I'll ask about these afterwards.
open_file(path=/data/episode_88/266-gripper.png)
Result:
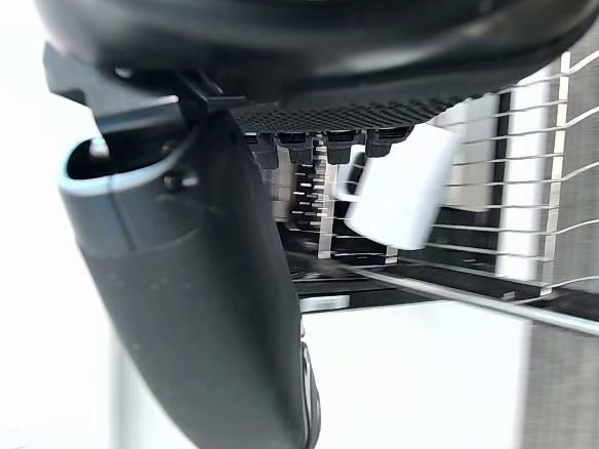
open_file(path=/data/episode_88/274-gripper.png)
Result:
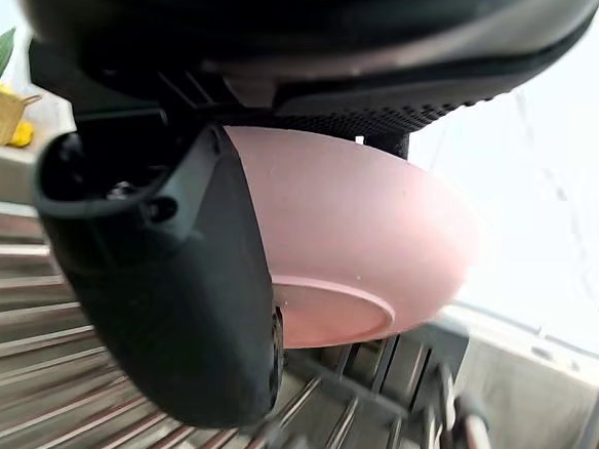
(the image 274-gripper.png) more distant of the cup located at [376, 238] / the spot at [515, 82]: cup located at [376, 238]
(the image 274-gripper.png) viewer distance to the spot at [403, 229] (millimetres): 86
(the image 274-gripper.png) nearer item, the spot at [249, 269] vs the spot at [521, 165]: spot at [249, 269]
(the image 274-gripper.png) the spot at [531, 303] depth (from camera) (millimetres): 314
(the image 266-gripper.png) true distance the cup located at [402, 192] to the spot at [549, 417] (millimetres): 668
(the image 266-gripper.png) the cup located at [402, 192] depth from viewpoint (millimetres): 285
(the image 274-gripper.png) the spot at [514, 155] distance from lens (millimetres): 336
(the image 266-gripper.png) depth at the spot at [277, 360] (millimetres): 65
